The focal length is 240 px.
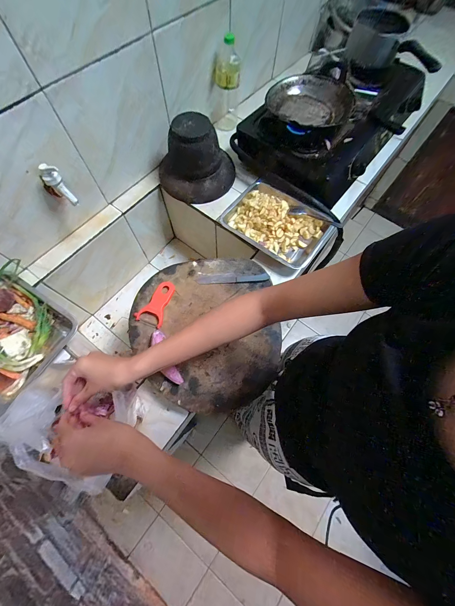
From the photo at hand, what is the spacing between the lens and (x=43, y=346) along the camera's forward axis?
1.826 feet

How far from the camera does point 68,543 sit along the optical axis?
887mm

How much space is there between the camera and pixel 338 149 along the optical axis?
27.63 inches

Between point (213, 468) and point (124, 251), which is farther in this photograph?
point (213, 468)

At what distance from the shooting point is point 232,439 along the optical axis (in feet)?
3.88

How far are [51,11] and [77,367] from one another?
0.61 metres

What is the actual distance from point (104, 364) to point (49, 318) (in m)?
0.36

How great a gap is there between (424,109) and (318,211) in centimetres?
80.5

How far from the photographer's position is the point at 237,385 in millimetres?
510

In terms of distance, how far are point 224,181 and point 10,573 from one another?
1.32 metres

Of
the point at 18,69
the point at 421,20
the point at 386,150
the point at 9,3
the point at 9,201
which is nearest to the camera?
the point at 9,3

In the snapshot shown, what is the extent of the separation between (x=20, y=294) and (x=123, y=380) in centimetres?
46.3

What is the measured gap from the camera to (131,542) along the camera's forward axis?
1.05 meters

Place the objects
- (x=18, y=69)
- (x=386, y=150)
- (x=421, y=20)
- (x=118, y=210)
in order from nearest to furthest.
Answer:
(x=18, y=69), (x=118, y=210), (x=386, y=150), (x=421, y=20)

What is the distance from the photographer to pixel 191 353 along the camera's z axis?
369 millimetres

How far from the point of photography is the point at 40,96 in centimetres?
47.0

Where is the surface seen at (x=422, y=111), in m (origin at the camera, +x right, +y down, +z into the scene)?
(0.800, -0.788, 0.979)

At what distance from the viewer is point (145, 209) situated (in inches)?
31.54

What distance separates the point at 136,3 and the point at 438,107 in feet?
4.23

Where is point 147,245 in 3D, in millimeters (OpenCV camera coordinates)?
(-303, -221, 908)

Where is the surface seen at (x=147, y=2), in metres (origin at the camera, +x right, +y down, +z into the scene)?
(-0.171, -0.645, 0.511)

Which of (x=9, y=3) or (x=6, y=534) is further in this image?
(x=6, y=534)

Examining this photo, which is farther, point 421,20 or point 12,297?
point 421,20
